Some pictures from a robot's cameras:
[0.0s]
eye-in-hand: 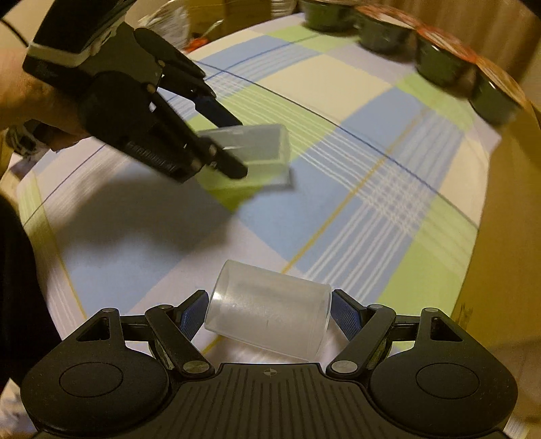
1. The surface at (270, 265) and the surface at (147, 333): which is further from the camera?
the surface at (270, 265)
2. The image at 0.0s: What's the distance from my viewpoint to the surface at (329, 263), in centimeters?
around 20.1cm
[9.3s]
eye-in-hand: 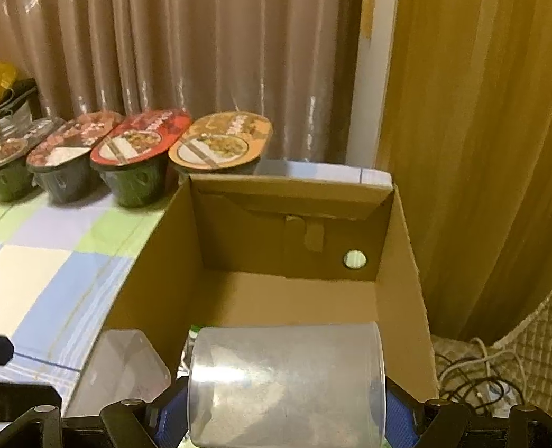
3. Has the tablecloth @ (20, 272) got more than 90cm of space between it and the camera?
no
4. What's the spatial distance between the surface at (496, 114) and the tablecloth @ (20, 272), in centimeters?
around 74.8cm
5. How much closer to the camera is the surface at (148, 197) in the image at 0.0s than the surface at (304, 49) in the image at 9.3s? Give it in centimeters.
109.9cm
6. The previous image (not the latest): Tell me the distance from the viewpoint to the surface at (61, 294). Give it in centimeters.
around 19.4cm
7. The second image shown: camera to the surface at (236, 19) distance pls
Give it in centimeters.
around 131.4cm
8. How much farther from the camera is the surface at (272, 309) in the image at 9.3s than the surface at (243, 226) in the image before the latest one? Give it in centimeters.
20.0cm
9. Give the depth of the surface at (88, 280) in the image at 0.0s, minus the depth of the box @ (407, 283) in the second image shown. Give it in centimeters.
-10.0cm
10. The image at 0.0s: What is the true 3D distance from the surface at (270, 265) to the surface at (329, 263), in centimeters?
around 4.8cm
